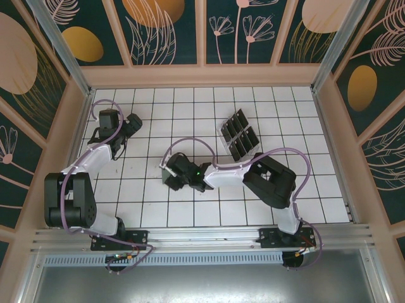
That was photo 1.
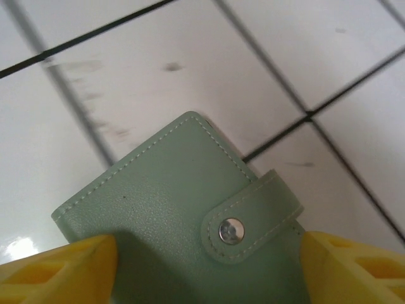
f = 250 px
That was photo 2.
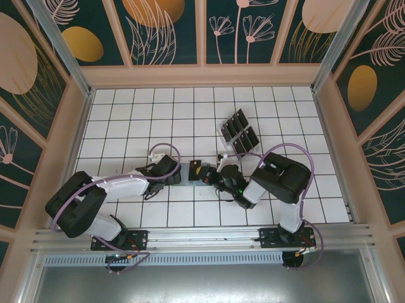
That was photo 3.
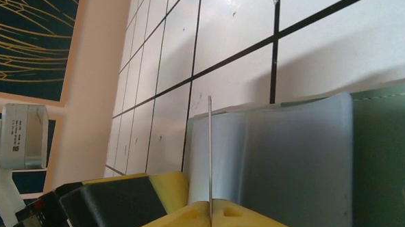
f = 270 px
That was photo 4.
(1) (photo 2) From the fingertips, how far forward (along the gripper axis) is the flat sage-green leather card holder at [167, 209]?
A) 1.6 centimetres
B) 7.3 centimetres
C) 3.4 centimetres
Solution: A
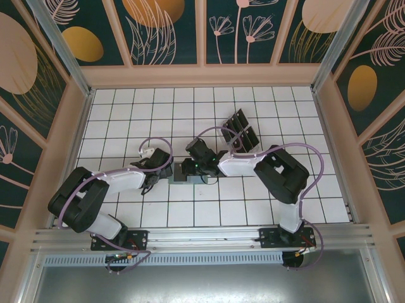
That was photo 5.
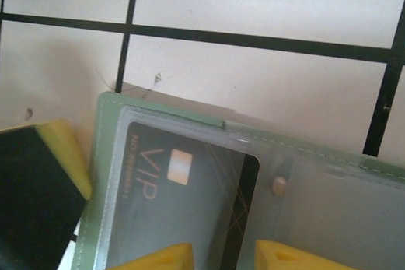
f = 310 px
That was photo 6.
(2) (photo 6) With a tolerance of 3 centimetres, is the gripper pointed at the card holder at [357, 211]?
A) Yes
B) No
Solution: B
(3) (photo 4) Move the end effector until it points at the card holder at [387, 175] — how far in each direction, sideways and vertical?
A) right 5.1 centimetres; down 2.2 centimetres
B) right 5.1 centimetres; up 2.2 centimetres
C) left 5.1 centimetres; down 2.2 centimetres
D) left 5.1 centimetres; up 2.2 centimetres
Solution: B
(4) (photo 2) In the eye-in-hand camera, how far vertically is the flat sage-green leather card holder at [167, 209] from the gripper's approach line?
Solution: up 0.5 centimetres
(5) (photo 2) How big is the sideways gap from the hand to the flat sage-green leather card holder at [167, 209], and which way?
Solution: left 1.6 centimetres
